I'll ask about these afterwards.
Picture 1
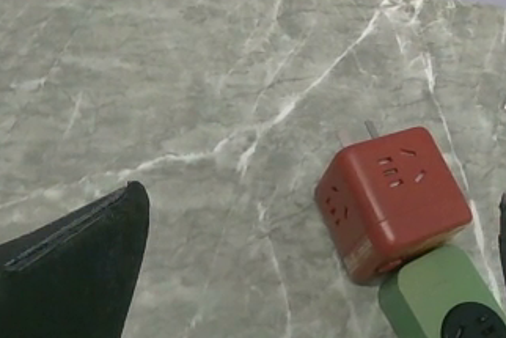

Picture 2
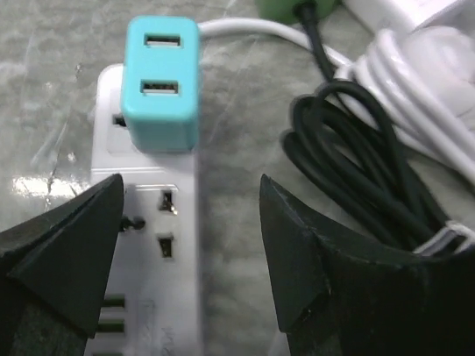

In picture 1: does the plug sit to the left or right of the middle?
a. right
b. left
a
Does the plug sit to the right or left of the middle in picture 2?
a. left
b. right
a
